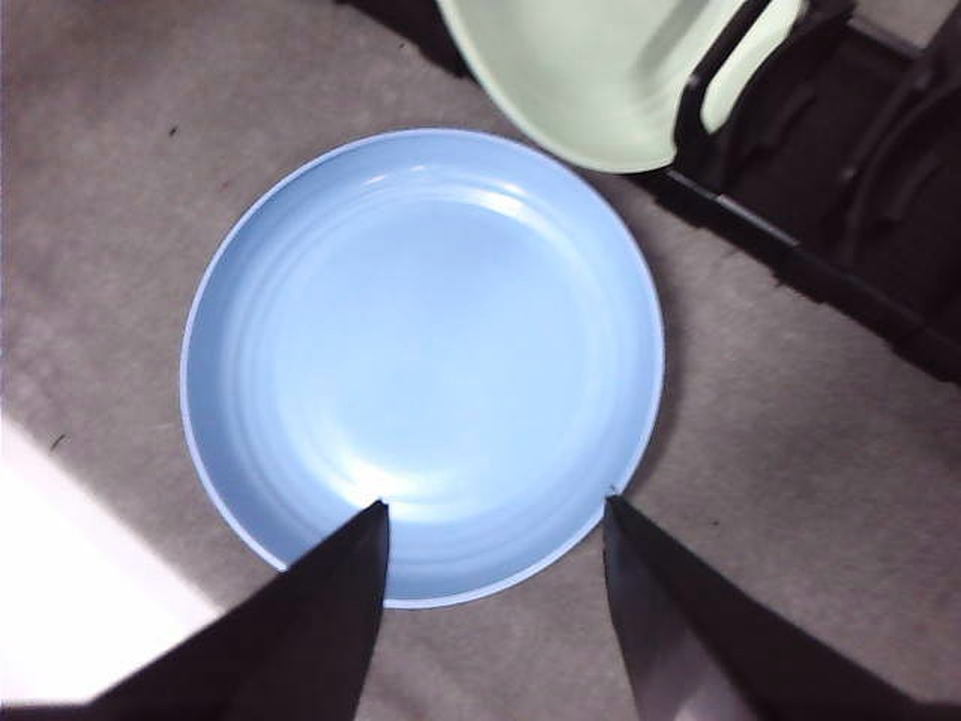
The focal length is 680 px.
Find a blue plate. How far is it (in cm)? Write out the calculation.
Pixel: (421, 361)
Edge pixels: (199, 287), (647, 442)
Apparent size = √((647 - 199)² + (442 - 287)²) = 474 px
Physical size ≈ 19.6 cm
Depth = focal length × physical size / apparent size = 680 × 19.6 / 474 = 28.1 cm
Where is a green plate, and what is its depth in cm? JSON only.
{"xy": [601, 75], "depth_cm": 28.2}
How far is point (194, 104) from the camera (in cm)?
34.4
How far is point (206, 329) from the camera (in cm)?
28.9
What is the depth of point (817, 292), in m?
0.289
